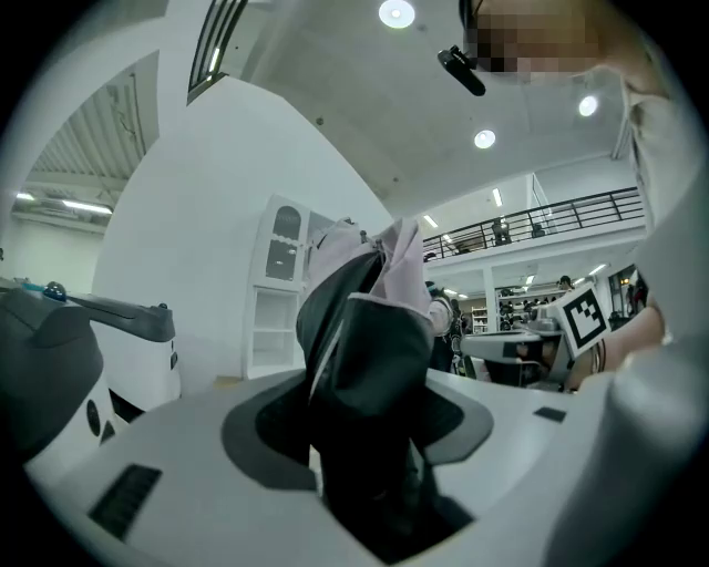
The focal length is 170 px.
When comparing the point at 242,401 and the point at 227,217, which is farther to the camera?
the point at 227,217

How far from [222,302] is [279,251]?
51.4 cm

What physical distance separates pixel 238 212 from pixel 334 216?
838 mm

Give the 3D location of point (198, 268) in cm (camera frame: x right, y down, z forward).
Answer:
(-100.8, -9.7, 84.7)

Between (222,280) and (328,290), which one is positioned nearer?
(328,290)

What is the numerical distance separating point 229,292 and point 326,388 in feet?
3.95

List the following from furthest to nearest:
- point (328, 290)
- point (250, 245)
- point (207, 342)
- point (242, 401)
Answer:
point (250, 245) → point (207, 342) → point (328, 290) → point (242, 401)

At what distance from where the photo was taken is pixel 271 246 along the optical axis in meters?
0.98

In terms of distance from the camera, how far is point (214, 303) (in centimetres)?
88.8

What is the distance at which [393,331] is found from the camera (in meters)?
0.07

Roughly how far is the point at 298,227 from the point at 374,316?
46.98 inches

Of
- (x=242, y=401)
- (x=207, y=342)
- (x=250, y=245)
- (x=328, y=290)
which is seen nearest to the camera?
(x=242, y=401)

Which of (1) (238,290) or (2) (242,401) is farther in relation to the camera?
(1) (238,290)

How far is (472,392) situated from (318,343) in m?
0.08

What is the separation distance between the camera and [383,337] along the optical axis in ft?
0.24

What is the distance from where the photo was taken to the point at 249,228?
107.9cm

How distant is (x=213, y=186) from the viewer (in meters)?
0.91

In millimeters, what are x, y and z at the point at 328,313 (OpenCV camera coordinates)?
(-14, 16, 85)

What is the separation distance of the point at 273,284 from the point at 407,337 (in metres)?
1.03

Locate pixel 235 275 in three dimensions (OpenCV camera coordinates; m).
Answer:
(-0.812, -0.057, 0.997)

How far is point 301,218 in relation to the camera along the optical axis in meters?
1.14

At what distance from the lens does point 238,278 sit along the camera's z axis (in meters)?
1.01

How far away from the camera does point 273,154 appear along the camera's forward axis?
1.21 meters
